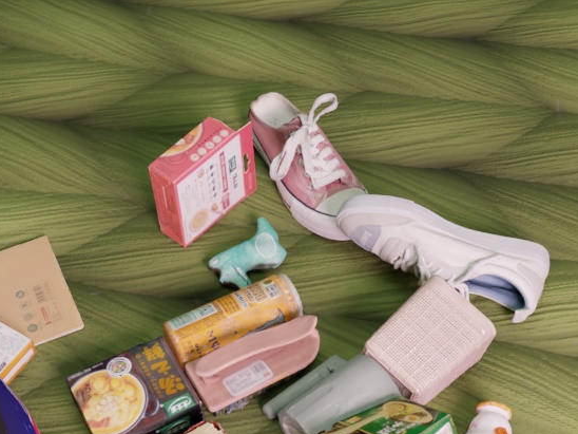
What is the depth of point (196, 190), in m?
1.109
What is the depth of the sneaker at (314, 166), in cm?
116.1
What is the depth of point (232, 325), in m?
1.022
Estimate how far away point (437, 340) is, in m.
0.955
